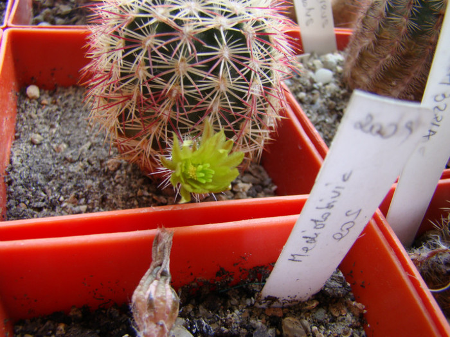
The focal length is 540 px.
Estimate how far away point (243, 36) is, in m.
0.144
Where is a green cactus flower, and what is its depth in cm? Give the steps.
Position in the image: (203, 164)
Opposite edges: (170, 179), (243, 152)
Size in pixels = √((243 − 170)² + (179 − 152)²) = 78 px
Actual size ≈ 2.0 cm
Distance from the camera = focal length × actual size ÷ size in pixels = 540 × 2.0 ÷ 78 = 13.8 cm
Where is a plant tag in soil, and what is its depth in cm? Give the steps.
Position in the image: (346, 190)
Opposite edges: (279, 304), (398, 100)
Size in pixels = √((398 − 279)² + (304 − 100)²) = 236 px
Actual size ≈ 5.2 cm
Distance from the camera = focal length × actual size ÷ size in pixels = 540 × 5.2 ÷ 236 = 11.9 cm
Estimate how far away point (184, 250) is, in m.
0.147
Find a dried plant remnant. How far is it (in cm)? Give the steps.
Position in the image: (155, 292)
Opposite edges: (150, 336), (163, 229)
Size in pixels = √((163 − 150)² + (336 − 229)²) = 108 px
Actual size ≈ 2.3 cm
Distance from the camera = focal length × actual size ÷ size in pixels = 540 × 2.3 ÷ 108 = 11.5 cm
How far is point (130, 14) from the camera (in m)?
0.139
